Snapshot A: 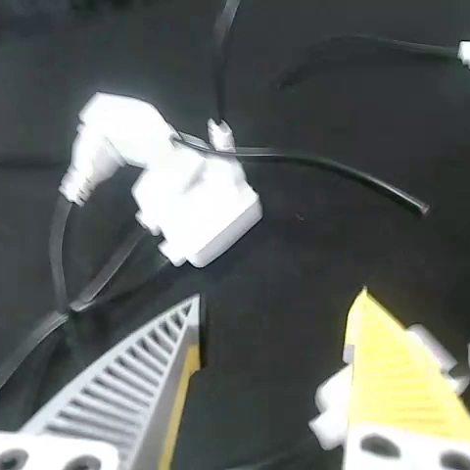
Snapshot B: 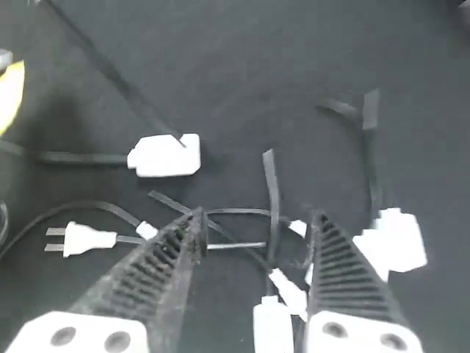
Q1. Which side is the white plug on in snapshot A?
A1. left

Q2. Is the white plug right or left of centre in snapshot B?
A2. left

